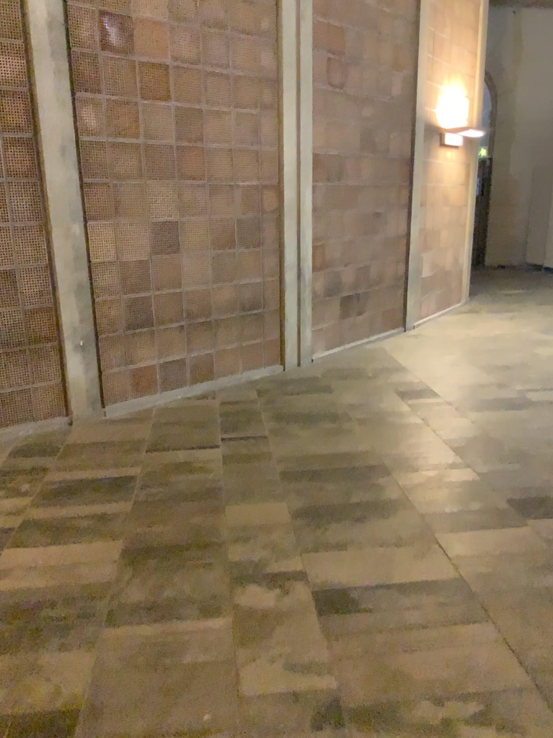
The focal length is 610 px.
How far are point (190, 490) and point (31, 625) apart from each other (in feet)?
3.59

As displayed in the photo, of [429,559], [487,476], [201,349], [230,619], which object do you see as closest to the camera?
[230,619]

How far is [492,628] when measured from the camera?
209 centimetres

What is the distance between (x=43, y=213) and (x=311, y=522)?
2.47 m

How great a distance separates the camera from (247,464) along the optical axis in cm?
343

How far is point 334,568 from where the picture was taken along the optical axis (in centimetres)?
246

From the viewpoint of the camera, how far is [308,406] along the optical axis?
4.34 meters

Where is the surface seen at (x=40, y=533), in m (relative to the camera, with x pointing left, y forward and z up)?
(1.06, 2.75, -0.78)

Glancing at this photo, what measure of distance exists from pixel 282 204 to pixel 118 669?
151 inches

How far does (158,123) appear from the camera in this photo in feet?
13.6

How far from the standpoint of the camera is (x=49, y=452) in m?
3.66

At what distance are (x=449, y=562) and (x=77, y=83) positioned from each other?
11.2 feet

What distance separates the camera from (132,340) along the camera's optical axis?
431cm

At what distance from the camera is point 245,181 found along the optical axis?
4.72m

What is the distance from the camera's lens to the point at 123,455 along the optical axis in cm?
357

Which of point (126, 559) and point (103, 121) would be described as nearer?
point (126, 559)

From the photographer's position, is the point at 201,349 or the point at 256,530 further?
the point at 201,349

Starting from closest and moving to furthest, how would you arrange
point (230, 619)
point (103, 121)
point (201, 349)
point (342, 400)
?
point (230, 619) < point (103, 121) < point (342, 400) < point (201, 349)

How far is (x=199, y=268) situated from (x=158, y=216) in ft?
1.67

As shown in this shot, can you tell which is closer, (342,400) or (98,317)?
(98,317)

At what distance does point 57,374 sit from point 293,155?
2565 mm

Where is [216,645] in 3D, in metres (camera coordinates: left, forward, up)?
(0.20, 2.03, -0.95)

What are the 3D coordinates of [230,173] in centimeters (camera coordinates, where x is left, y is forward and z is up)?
(34, 461, 142)
